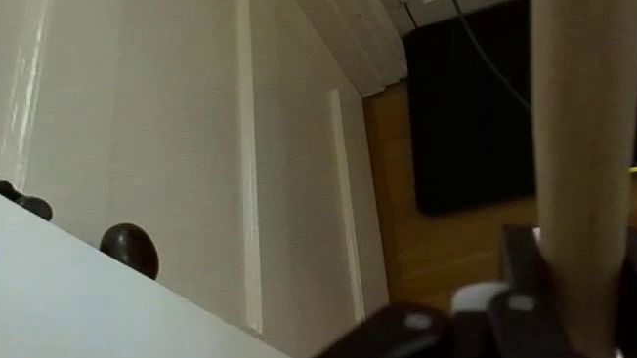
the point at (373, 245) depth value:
4.7 feet.
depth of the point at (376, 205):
5.0 feet.
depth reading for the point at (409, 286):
4.6 feet.
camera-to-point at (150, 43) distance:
2.8 feet.
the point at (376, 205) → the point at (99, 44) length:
2.8 feet.
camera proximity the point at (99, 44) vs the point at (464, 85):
The point at (99, 44).
